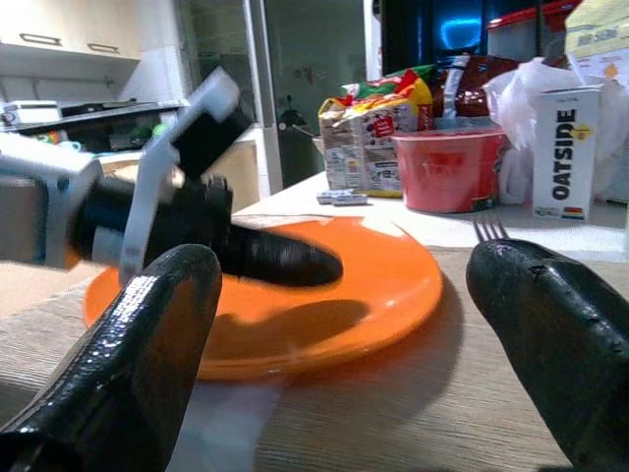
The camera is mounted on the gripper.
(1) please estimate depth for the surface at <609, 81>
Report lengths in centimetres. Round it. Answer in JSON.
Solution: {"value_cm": 35}
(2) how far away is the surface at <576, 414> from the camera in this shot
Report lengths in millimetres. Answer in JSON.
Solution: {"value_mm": 66}
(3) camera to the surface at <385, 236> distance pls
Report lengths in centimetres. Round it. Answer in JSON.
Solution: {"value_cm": 31}
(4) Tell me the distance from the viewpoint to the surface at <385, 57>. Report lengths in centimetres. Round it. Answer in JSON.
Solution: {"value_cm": 64}
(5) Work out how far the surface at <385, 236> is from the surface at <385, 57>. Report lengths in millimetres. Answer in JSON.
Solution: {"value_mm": 444}
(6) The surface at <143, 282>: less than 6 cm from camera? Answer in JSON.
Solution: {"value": false}
